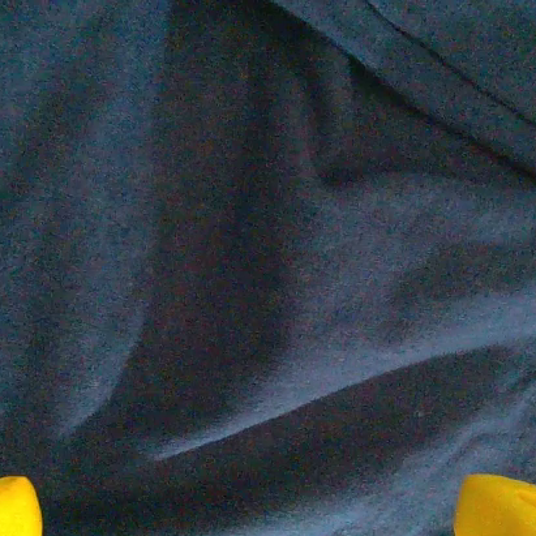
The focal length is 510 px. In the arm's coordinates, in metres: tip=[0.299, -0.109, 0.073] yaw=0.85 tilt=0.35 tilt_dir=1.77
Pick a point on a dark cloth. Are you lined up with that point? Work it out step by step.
Dark cloth: pixel (251, 273)
Where the gripper would land: (203, 404)
Gap right in the picture ≈ 0.014 m
Gap up in the picture ≈ 0.037 m
Picture right, in the arm's axes = (cos(yaw), sin(yaw)) = (cos(0.85), sin(0.85)) = (0.660, 0.751)
Picture up, in the arm's axes = (-sin(yaw), cos(yaw)) = (-0.751, 0.660)
Move = gap right × picture right + gap up × picture up = 0.014 × (0.660, 0.751) + 0.037 × (-0.751, 0.660) = (-0.019, 0.035) m
Goal = tip + move = (0.299, -0.109) + (-0.019, 0.035) = (0.280, -0.074) m
Length of the move = √((-0.019)² + 0.035²) = 0.040 m
Lined up (within 0.02 m)? 0.040 ≥ 0.02, so no
